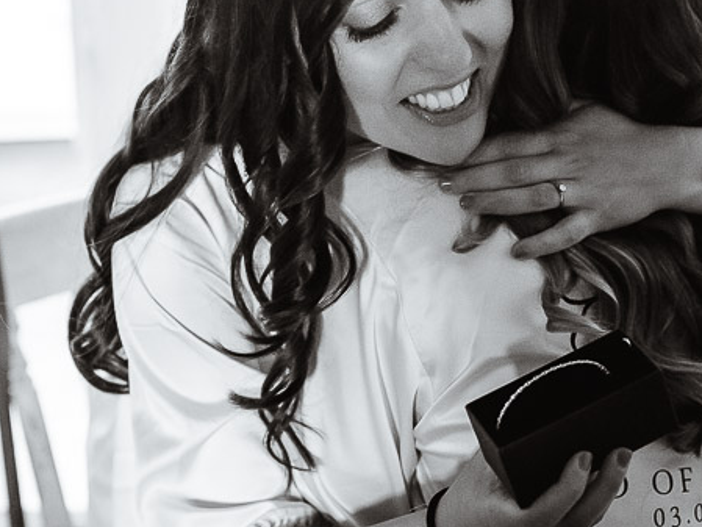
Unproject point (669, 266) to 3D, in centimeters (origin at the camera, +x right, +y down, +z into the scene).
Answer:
(26, 0, 118)

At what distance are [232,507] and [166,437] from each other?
82 millimetres

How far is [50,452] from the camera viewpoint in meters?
1.94

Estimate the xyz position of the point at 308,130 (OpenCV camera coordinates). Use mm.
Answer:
(-32, -102, 1136)

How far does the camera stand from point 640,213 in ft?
3.82

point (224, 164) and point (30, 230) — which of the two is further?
point (30, 230)

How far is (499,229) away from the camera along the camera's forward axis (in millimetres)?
1176

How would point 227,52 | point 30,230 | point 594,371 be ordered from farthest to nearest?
point 30,230 → point 227,52 → point 594,371

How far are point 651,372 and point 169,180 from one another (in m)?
0.45

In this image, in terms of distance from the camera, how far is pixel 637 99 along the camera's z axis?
4.02 feet

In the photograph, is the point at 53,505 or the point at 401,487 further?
the point at 53,505

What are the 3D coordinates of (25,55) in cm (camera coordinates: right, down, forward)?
(-130, -84, 606)

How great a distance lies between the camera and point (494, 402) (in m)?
0.96

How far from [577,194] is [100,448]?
0.75 m

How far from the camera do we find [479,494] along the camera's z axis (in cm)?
98

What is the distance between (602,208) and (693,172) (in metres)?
0.09

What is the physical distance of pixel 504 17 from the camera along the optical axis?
1.14 meters

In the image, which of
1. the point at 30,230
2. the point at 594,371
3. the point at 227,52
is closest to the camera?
the point at 594,371

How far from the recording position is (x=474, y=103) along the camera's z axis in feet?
3.77

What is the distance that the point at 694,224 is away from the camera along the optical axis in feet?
4.01

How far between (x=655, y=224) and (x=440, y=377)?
22cm

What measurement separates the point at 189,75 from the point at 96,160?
5.69 feet

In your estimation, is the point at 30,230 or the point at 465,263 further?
the point at 30,230
